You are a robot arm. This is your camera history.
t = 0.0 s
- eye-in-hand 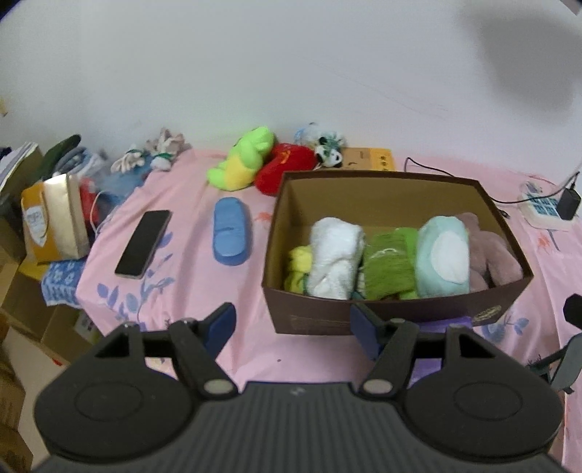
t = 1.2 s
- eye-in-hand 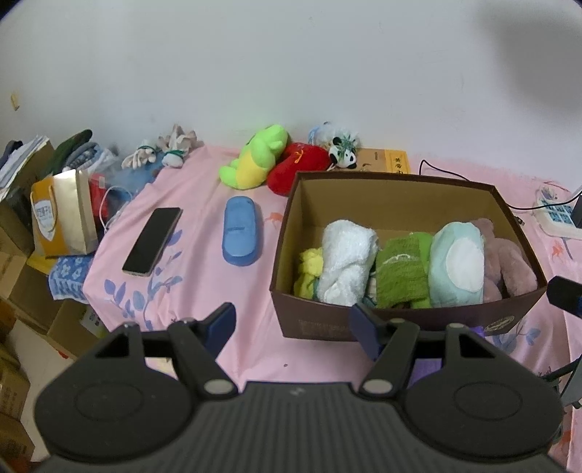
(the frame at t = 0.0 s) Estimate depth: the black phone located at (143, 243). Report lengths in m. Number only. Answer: 0.479
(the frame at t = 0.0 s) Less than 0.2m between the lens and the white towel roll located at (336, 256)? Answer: Nope.
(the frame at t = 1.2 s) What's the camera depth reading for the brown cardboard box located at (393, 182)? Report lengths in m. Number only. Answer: 0.381
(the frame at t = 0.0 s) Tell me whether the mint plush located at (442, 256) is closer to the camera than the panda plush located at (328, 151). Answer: Yep.
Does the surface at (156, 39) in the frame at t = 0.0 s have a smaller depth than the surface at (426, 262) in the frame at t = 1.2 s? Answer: Nope.
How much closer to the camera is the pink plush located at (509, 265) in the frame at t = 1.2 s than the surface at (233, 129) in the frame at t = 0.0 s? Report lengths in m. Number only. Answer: 0.400
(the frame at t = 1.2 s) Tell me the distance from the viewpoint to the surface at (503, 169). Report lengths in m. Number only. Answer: 0.560
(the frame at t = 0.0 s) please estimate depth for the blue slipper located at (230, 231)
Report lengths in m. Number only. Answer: 0.446
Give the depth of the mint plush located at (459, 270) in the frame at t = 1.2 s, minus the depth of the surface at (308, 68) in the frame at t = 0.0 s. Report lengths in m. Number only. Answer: -0.268
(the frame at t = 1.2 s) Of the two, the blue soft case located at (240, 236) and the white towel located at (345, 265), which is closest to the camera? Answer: white towel
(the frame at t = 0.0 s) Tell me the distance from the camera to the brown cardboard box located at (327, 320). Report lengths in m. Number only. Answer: 0.286
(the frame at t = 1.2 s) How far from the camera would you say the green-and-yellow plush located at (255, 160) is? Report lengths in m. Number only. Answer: 0.520
